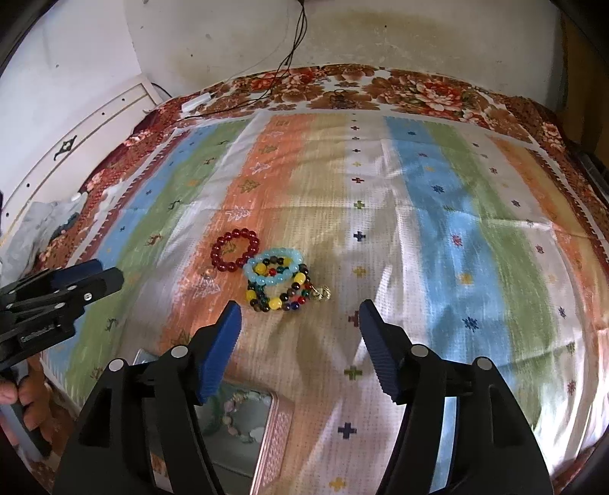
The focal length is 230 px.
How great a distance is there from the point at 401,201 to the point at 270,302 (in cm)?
23.8

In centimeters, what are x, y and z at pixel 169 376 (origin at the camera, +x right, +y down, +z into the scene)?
(-4.5, 4.2, 6.0)

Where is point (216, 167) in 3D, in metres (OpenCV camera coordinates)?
(-0.190, -0.179, 0.464)

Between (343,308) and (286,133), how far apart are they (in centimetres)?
44.7

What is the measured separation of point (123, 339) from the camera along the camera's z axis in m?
0.230

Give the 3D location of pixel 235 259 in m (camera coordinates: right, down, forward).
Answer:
(-0.092, 0.013, 0.305)

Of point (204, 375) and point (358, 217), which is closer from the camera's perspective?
point (204, 375)

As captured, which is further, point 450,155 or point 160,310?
point 450,155

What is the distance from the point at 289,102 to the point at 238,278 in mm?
649

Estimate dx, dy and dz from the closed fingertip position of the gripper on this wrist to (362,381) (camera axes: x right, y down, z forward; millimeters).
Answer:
(52, 83, 53)

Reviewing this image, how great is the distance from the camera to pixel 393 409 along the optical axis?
160mm

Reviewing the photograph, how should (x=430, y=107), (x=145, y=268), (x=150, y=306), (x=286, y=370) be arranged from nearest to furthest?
(x=286, y=370) < (x=150, y=306) < (x=145, y=268) < (x=430, y=107)

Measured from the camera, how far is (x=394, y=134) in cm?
47.3

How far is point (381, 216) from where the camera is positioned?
0.313 metres

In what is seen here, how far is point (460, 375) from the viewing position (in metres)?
0.061

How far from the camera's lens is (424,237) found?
280 millimetres

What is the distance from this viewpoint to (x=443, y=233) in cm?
28.0

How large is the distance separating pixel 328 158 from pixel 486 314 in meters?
0.371

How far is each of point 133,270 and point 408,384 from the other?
0.396 meters

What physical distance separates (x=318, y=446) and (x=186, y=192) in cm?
46.4

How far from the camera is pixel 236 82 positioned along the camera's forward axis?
81.4cm

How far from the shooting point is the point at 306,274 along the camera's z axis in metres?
0.271

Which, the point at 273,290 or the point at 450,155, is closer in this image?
the point at 273,290

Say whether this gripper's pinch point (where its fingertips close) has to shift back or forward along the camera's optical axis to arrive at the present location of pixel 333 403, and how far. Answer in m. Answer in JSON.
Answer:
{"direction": "forward", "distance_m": 0.047}

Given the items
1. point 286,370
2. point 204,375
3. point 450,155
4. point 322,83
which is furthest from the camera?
point 322,83

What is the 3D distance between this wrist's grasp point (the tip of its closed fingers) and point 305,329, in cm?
11.3

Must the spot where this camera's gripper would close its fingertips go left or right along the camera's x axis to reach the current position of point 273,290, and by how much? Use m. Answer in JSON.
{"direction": "left", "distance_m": 0.037}
